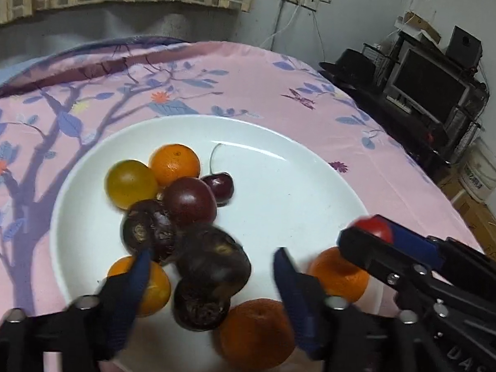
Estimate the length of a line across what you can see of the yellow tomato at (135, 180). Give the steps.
Physical size ≈ 3.9 cm
Opposite edges: (105, 193), (153, 173)
Size in the image = sqrt((153 - 105)^2 + (193 - 173)^2) = 52 px
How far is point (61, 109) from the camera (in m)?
0.276
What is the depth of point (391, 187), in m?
0.286
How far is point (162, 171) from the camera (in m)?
0.195
